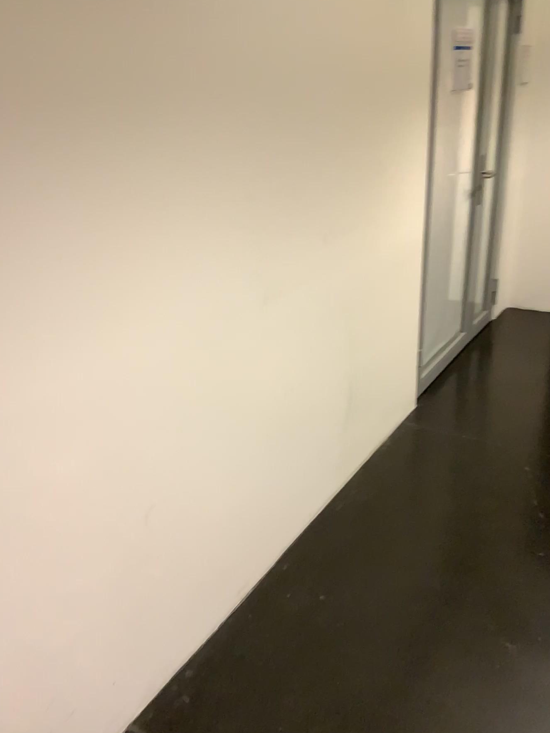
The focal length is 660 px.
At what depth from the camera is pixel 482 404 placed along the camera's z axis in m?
3.43

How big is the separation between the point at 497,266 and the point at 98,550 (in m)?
3.85

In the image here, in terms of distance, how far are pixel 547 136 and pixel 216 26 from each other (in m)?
3.34

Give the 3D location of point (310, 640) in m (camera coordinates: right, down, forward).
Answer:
(0.11, 0.83, 2.02)

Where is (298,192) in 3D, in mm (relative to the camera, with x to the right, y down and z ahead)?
(73, -552, 2094)

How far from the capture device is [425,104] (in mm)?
2995

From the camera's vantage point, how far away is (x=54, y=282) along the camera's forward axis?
52.0 inches

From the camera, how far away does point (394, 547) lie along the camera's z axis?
7.91 ft

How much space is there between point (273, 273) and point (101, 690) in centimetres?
124

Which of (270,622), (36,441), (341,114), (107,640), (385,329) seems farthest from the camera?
(385,329)

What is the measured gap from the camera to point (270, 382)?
2149 millimetres

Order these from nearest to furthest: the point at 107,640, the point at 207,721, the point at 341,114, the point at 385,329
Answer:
the point at 107,640 → the point at 207,721 → the point at 341,114 → the point at 385,329

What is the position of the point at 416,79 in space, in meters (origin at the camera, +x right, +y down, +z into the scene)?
(0.60, -1.22, 2.81)

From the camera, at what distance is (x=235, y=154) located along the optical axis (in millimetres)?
1775

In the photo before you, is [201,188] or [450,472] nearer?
[201,188]

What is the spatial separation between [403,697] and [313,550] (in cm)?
67

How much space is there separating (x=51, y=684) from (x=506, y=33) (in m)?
4.28

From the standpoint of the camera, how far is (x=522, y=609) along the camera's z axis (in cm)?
209

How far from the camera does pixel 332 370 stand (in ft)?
8.38

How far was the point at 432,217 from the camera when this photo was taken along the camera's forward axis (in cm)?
344

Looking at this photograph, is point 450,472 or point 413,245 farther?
point 413,245

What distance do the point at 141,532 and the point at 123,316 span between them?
1.85ft

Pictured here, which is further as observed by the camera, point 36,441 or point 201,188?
point 201,188
